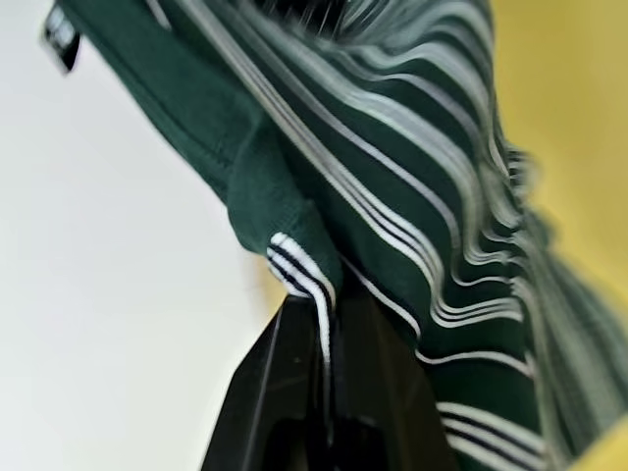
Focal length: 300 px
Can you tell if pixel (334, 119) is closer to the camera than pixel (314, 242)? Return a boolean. false
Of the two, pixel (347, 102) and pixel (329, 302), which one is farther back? When pixel (347, 102) and pixel (329, 302) are compared by camera distance, the farther is pixel (347, 102).
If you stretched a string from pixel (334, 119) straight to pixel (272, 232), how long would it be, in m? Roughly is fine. Pixel (334, 119) and pixel (272, 232) sit about 0.05 metres from each other.
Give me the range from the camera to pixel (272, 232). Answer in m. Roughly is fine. From where the picture was taken, pixel (272, 232) is about 0.08 metres away.
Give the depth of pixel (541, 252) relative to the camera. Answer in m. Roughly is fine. The image puts pixel (541, 252) at a depth of 0.17 metres.
